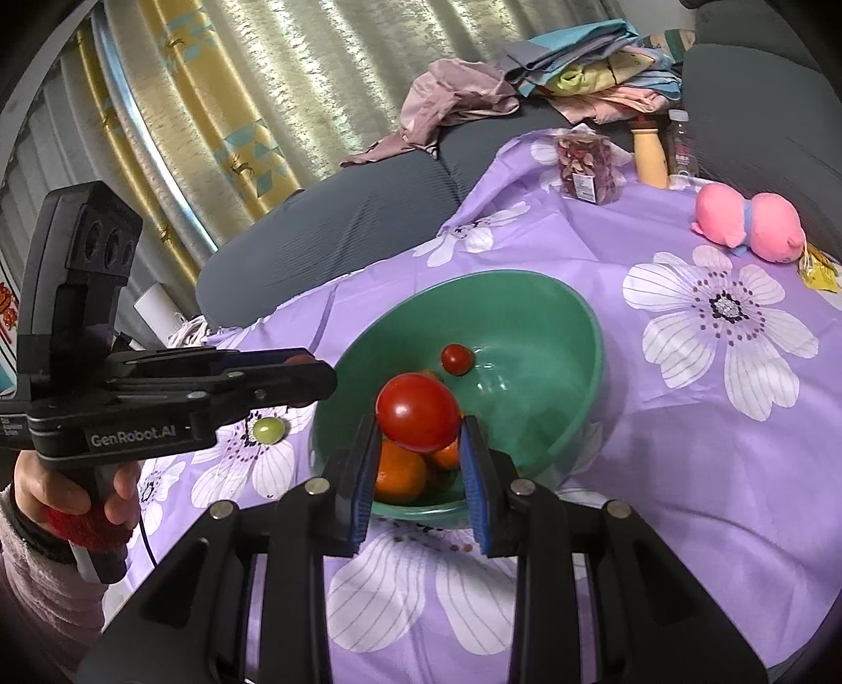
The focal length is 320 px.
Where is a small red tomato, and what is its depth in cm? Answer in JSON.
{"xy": [457, 359], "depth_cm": 28.8}
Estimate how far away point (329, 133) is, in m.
0.876
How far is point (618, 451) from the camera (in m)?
0.180
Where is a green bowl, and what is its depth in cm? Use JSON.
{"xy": [530, 388], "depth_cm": 24.7}
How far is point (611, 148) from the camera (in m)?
0.396
